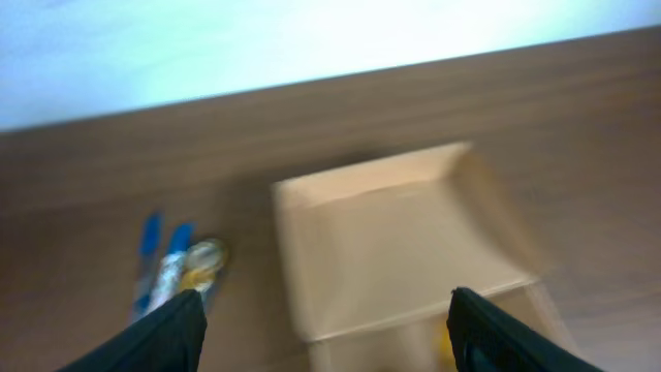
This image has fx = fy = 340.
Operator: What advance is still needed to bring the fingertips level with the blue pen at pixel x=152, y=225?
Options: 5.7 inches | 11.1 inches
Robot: 11.1 inches
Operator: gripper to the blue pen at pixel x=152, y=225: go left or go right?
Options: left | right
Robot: left
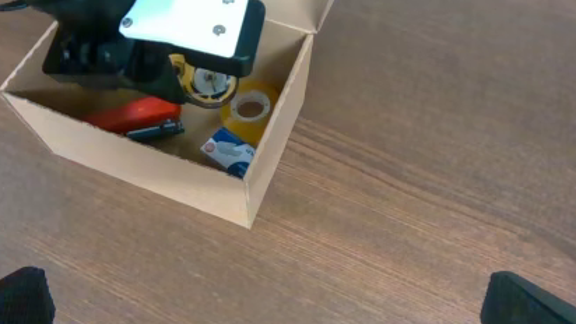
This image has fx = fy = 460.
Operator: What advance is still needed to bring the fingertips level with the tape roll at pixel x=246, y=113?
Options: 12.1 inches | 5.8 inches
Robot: 12.1 inches
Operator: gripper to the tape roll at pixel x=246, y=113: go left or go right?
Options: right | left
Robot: left
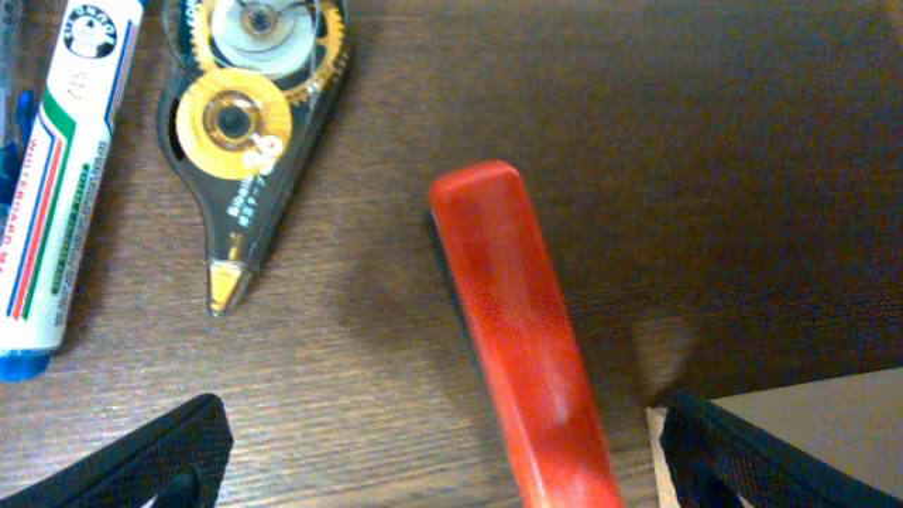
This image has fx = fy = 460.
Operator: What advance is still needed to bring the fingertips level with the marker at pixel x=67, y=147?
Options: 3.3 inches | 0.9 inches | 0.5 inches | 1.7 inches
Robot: 1.7 inches
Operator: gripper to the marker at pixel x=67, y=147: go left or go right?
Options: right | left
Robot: left
